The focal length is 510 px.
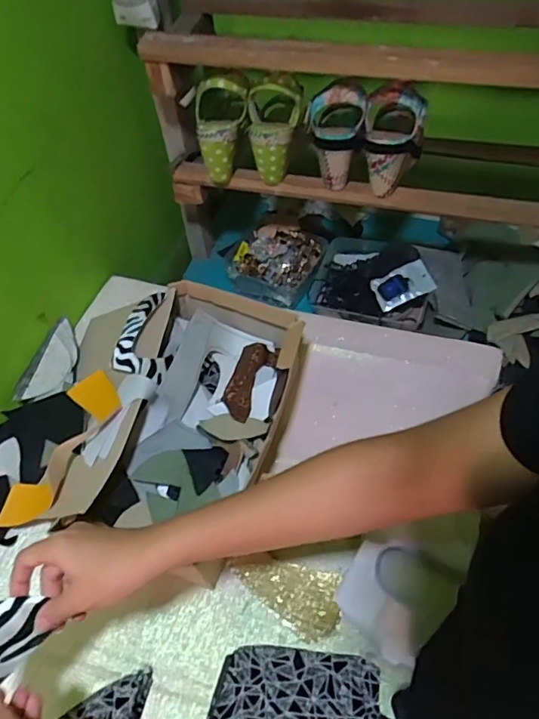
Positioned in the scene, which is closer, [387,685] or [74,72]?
[387,685]

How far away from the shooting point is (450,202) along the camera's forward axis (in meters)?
0.764

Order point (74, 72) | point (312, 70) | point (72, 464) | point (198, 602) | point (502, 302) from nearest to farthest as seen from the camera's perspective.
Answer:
point (198, 602), point (72, 464), point (312, 70), point (74, 72), point (502, 302)

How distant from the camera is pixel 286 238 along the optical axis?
39.53 inches

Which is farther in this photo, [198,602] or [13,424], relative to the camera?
[13,424]

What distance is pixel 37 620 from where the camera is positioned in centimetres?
39.8

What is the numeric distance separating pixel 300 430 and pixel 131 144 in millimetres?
598

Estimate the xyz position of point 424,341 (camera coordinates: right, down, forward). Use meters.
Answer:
(0.221, -0.025, 0.728)

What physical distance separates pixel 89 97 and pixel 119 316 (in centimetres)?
34.8

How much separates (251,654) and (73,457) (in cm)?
29.8

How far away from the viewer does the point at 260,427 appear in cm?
63.0

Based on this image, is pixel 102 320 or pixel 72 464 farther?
pixel 102 320

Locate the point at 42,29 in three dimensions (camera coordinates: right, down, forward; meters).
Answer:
(-0.308, -0.448, 0.692)

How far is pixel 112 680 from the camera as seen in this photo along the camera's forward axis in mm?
509

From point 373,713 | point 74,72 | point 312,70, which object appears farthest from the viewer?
point 74,72

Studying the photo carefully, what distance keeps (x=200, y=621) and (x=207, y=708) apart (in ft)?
0.254

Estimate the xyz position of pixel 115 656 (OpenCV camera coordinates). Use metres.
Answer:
(-0.157, 0.304, 0.523)

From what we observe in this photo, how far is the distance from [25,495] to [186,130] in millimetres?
615

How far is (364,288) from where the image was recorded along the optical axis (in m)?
0.921

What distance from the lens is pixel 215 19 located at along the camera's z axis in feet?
2.727

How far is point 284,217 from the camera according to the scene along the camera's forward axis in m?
1.180

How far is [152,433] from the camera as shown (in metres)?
0.634

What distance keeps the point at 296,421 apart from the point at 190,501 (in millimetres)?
178
